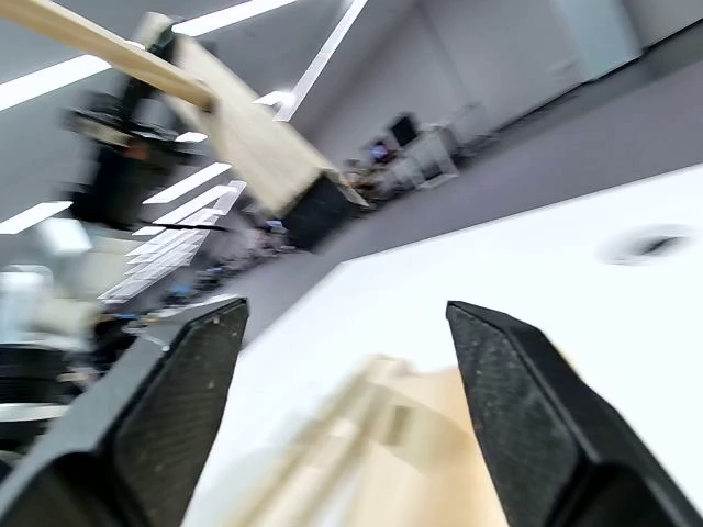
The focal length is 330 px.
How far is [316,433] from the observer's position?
12.15 inches

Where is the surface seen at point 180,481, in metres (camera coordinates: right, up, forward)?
(-0.034, -0.040, 0.067)

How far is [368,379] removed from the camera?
32.8cm

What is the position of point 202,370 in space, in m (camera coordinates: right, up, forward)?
(-0.032, -0.019, 0.073)

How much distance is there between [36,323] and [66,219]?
0.288 feet

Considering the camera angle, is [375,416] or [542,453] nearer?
[542,453]

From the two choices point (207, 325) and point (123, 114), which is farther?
point (123, 114)

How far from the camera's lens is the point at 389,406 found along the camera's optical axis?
27.1 cm

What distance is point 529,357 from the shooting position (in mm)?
63

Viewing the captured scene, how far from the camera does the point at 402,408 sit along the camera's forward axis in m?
0.260

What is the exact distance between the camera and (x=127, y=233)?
0.972 feet

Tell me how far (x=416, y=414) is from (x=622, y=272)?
0.208 m

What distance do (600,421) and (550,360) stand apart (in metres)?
0.013

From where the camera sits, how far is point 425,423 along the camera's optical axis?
0.236 m

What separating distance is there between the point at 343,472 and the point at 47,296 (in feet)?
0.919

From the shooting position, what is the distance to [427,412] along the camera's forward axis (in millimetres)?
245

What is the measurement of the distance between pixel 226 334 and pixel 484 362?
0.207ft

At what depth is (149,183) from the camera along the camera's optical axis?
0.904ft

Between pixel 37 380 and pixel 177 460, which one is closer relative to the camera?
pixel 177 460

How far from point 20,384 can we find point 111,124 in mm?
206

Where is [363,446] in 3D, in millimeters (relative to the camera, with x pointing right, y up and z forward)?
(10, -127, 260)
